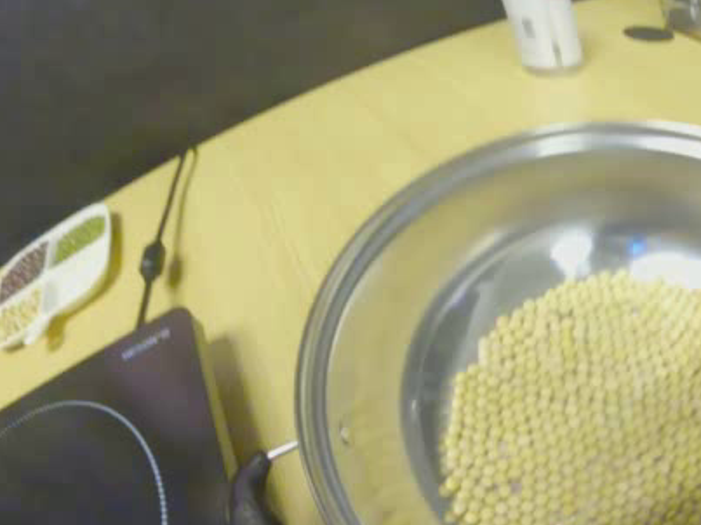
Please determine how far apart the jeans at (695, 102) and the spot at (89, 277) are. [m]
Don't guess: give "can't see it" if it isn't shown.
can't see it
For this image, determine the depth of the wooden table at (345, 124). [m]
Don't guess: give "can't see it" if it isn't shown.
0.520
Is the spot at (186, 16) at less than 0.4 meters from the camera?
no
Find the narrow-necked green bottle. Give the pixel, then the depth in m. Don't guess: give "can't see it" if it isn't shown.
can't see it
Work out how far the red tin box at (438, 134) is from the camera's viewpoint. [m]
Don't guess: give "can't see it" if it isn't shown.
can't see it
